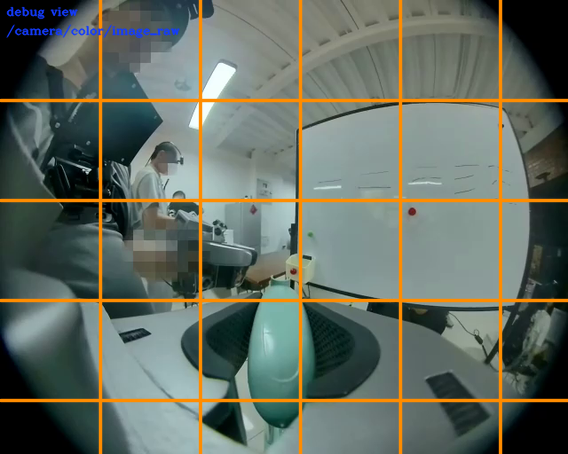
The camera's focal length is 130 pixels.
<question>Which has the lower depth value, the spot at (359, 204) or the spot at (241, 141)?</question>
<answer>The spot at (359, 204).</answer>
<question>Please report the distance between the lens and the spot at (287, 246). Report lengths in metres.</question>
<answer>4.38 meters.</answer>
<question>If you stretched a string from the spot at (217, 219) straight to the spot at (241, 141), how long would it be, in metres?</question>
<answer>2.28 meters.</answer>
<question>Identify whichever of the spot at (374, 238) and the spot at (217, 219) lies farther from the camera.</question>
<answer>The spot at (217, 219).</answer>
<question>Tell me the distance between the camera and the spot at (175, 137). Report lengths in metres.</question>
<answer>2.14 meters.</answer>
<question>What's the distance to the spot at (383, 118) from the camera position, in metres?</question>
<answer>0.48 meters.</answer>
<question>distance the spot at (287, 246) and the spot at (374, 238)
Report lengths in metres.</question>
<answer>3.89 meters.</answer>
